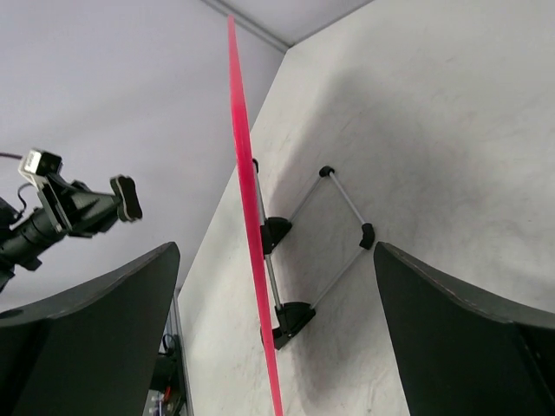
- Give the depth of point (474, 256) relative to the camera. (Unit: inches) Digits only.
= 9.0
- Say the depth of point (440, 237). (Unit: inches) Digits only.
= 10.1
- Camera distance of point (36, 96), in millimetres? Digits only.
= 734
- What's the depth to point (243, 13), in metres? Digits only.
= 0.801
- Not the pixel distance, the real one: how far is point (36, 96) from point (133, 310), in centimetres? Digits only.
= 84.5
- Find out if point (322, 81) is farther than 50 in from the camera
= Nope.
